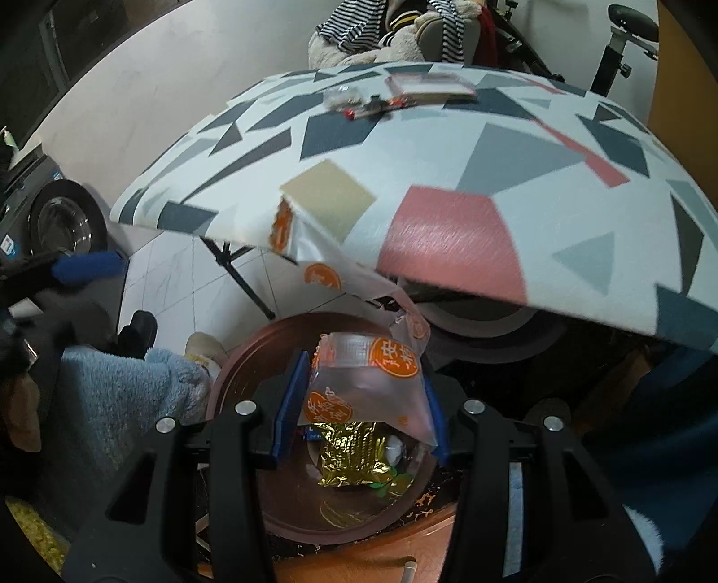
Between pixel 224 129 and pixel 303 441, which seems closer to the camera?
pixel 224 129

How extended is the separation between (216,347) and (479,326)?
2.088ft

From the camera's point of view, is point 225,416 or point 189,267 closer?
point 225,416

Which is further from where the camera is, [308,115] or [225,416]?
[308,115]

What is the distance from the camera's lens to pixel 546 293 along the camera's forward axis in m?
0.122

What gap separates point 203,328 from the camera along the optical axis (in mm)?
775

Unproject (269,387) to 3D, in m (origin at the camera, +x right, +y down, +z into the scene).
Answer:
(-0.033, 0.036, 0.093)

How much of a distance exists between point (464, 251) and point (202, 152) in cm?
39.5

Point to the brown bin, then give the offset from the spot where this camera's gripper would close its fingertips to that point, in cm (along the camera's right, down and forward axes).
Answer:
[234,385], offset (-15.6, 8.5, 17.4)

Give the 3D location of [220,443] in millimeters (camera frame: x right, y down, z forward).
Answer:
(-39, 43, 61)

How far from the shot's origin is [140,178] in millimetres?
378

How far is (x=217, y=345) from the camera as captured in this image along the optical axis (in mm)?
683

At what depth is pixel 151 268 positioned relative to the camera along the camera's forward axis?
102.7 centimetres

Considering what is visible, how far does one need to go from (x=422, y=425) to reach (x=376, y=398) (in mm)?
18

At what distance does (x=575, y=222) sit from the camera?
13.5 centimetres

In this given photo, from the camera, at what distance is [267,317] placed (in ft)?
2.420

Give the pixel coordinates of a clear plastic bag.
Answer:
(359, 385)

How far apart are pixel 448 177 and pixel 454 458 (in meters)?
0.174

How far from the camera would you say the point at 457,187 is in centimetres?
17.0
